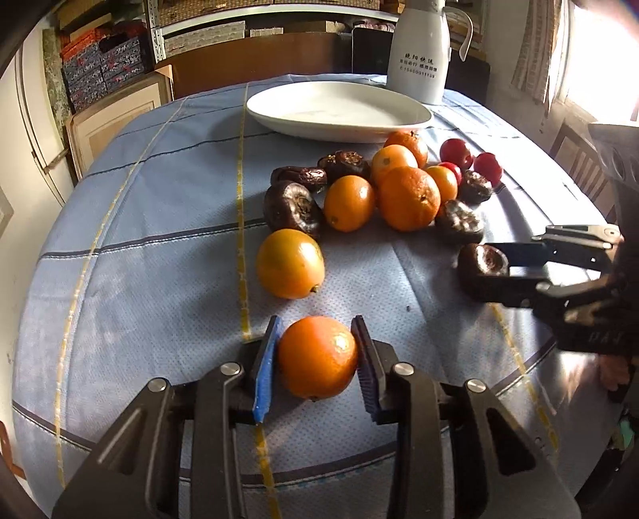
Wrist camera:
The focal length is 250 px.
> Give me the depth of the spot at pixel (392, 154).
About 18.1 cm.
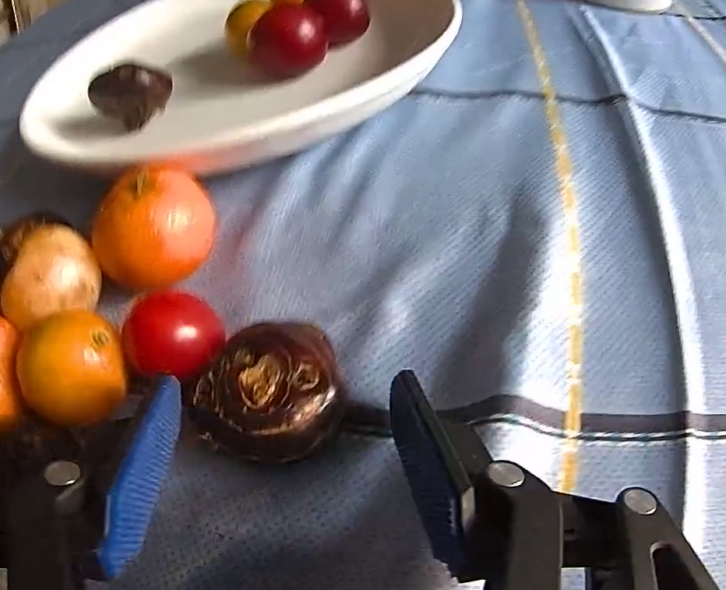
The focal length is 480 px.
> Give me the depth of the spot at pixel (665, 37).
About 25.4 cm.
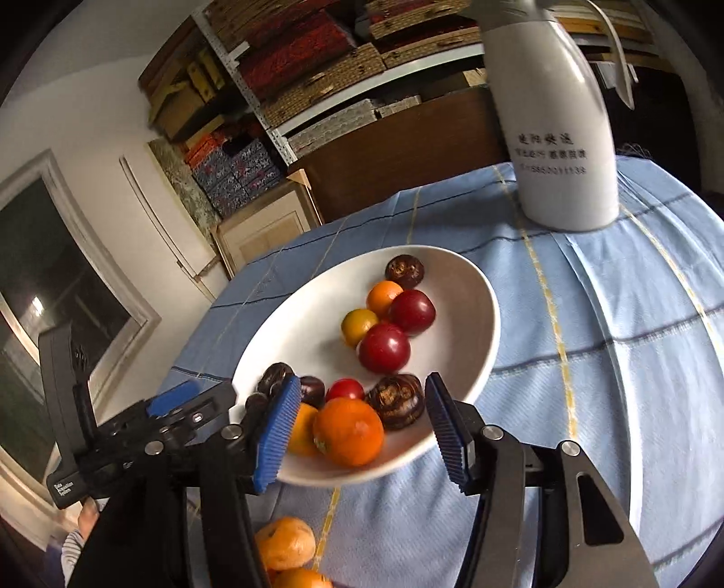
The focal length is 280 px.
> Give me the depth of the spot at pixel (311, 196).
About 108.8 cm.
